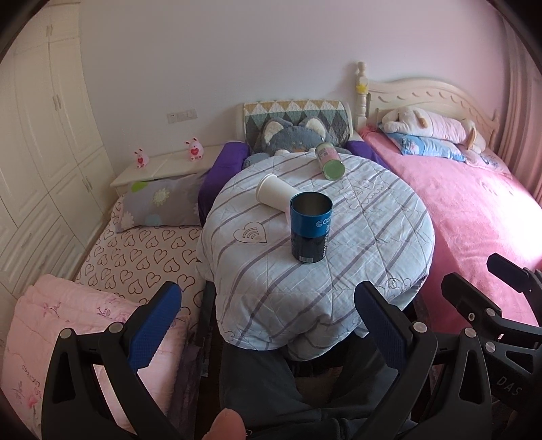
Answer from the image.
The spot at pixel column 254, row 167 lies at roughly 66 cm from the camera.
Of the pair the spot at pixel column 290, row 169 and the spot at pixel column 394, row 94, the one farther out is the spot at pixel column 394, row 94.
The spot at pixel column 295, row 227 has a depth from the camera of 32 cm.
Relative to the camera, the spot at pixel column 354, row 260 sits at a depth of 36 cm.
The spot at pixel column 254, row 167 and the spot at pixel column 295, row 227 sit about 39 cm from each other.
